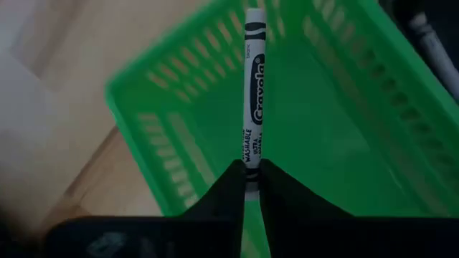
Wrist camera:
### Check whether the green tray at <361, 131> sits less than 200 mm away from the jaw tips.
Yes

